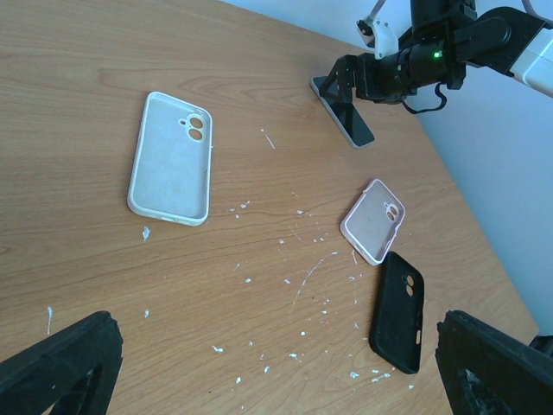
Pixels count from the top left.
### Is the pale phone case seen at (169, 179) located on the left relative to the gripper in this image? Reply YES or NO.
YES

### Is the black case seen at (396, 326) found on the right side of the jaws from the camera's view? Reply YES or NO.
YES

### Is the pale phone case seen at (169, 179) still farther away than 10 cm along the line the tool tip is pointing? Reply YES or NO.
YES

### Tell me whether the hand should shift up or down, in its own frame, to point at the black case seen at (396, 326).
Down

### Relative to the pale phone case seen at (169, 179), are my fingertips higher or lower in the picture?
Lower

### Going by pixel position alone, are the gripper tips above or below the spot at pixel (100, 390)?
Above

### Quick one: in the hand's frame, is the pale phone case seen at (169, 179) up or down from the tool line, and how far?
Down by 44 mm

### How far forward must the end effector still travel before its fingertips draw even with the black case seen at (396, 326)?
Approx. 253 mm

